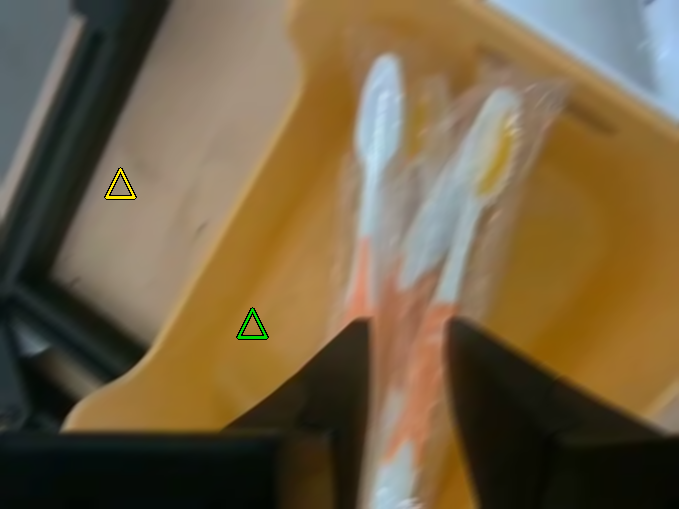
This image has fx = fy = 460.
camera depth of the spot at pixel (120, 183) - 0.239 m
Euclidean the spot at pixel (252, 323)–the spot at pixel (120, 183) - 0.098 m
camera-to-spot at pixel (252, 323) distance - 0.225 m
